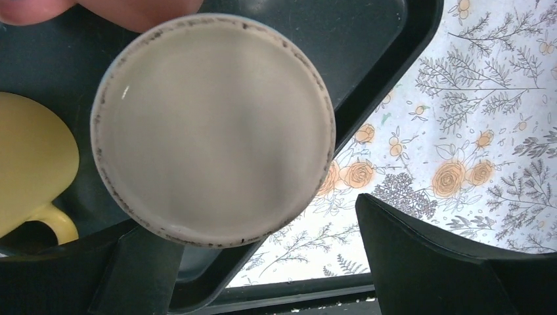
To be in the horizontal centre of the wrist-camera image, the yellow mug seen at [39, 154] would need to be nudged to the right.
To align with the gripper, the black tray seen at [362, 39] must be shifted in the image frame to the left.
